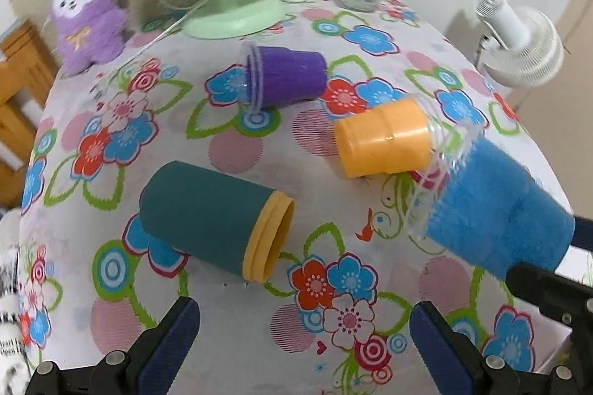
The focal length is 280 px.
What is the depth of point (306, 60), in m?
0.243
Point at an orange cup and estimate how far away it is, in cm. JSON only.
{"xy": [385, 142], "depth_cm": 20.4}
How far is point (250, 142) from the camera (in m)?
0.265
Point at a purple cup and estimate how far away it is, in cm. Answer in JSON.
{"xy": [286, 75], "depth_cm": 23.7}
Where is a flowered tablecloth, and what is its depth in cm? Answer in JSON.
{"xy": [254, 360], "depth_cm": 19.3}
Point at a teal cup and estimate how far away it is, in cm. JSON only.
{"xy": [213, 218], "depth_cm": 17.6}
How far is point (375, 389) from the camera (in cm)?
18.7
